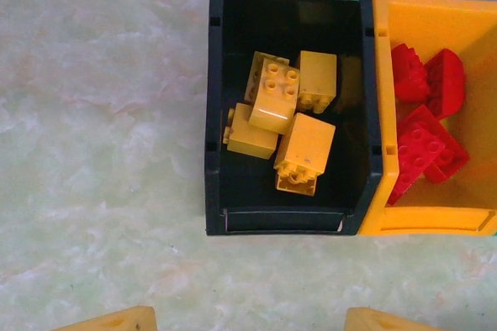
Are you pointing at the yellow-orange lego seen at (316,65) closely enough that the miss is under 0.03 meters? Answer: no
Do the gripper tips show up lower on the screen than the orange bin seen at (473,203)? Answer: Yes.
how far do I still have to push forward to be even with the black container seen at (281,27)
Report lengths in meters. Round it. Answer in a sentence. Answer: The along-axis distance from the fingertips to the black container seen at (281,27) works out to 0.24 meters.
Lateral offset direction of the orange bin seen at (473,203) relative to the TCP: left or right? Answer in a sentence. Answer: Relative to the end effector, the orange bin seen at (473,203) falls on the right.
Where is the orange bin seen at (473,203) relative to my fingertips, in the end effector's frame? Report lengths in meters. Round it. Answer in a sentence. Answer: You'd move 0.19 meters to the right, 0.07 meters down and 0.18 meters forward.
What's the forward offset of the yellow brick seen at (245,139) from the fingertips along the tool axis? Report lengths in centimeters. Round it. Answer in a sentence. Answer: The remaining forward travel before the fingers are even with the yellow brick seen at (245,139) is 18 centimeters.
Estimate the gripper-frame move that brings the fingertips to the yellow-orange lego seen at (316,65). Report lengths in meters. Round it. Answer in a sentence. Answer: It's 0.05 meters to the right, 0.04 meters up and 0.23 meters forward.
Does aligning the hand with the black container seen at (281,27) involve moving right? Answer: yes
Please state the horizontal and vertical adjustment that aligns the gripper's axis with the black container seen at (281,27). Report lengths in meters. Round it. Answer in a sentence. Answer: The gripper should go 0.02 meters to the right and 0.06 meters up.
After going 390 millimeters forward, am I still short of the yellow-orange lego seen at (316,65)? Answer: no
